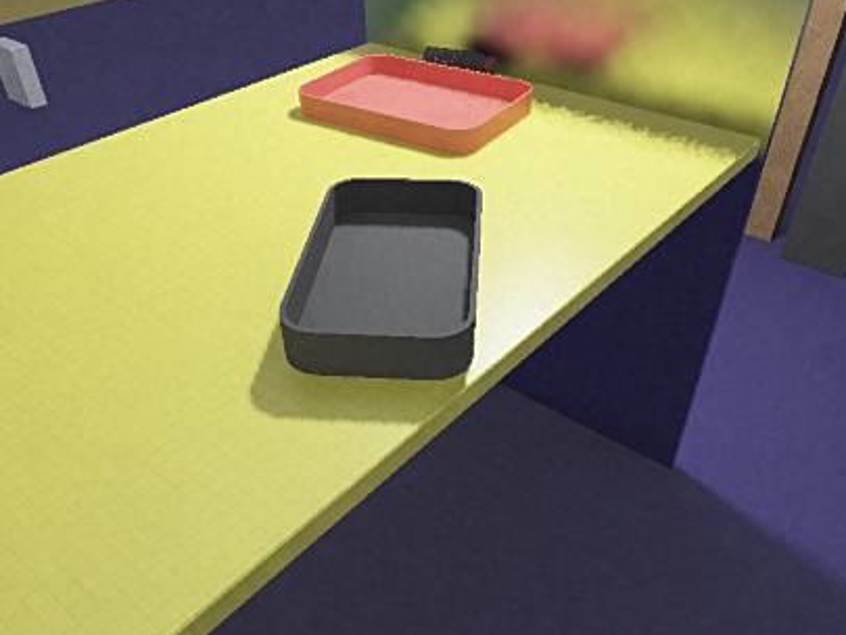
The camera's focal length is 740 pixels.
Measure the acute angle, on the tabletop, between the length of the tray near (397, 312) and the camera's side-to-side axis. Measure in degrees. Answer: around 85 degrees
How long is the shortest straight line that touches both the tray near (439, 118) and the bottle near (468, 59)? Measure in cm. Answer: around 4 centimeters
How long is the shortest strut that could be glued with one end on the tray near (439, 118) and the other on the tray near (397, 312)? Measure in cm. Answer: around 19 centimeters
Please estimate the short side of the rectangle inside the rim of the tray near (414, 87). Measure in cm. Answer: around 23 centimeters
